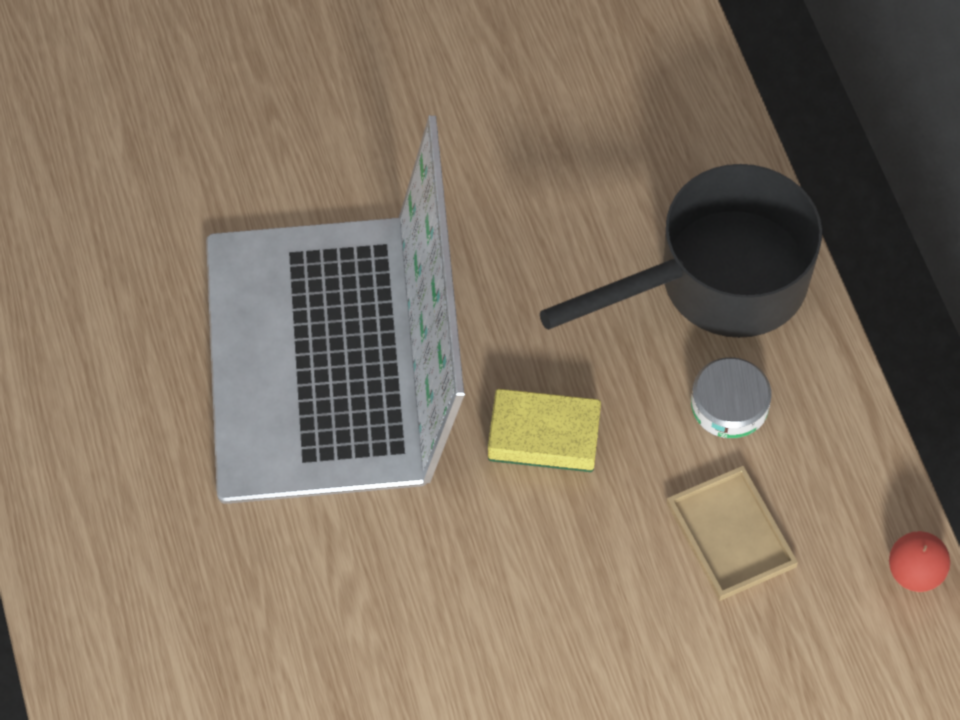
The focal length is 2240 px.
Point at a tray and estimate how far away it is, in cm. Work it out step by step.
Pixel: (731, 533)
Endpoints: (704, 482), (758, 582)
Span in the image = sqrt((758 - 704)**2 + (582 - 482)**2) = 114 px
Actual span ~ 12.6 cm
Depth = focal length * actual span / span in the image = 2240 * 12.6 / 114 = 247.6 cm
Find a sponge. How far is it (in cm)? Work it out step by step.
Pixel: (544, 430)
Endpoints: (491, 424), (597, 436)
Span in the image = sqrt((597 - 491)**2 + (436 - 424)**2) = 107 px
Actual span ~ 11.5 cm
Depth = focal length * actual span / span in the image = 2240 * 11.5 / 107 = 240.7 cm
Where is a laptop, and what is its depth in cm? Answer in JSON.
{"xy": [335, 349], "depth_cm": 247.1}
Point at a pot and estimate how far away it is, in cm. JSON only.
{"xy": [725, 255], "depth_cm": 253.1}
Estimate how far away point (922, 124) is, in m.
3.15
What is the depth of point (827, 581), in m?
2.35
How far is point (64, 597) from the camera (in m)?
2.35
